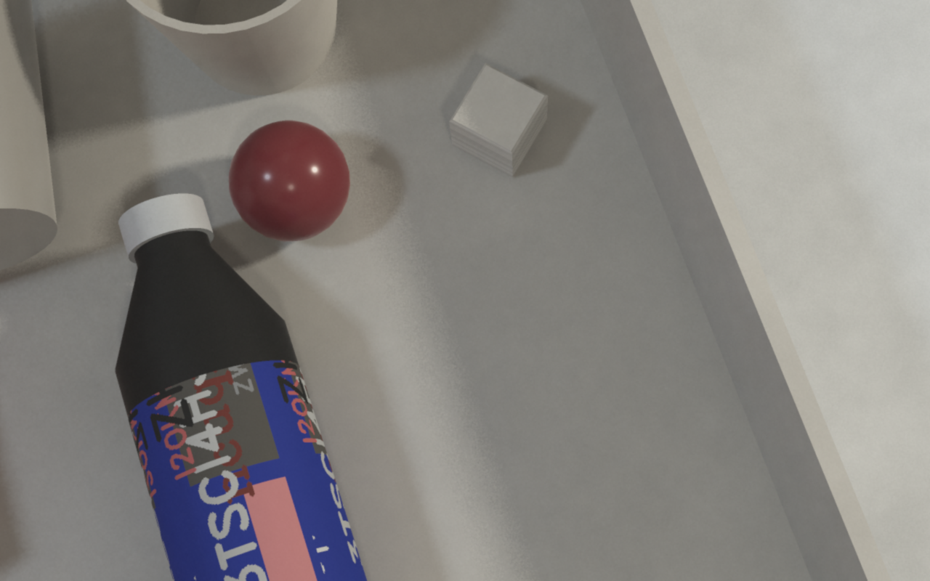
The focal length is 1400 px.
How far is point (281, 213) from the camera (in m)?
0.478
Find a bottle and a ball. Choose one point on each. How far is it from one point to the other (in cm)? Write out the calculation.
Bottle: pixel (222, 414), depth ≈ 43.7 cm
Ball: pixel (289, 181), depth ≈ 47.4 cm
Difference in the image plane ≈ 7.8 cm
Depth difference = 47.4 - 43.7 = 3.7 cm
Distance = √(difference in the image plane² + depth difference²) = √(7.8² + 3.7²) = 8.6 cm
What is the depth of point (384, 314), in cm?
50.4
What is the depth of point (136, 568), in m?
0.484
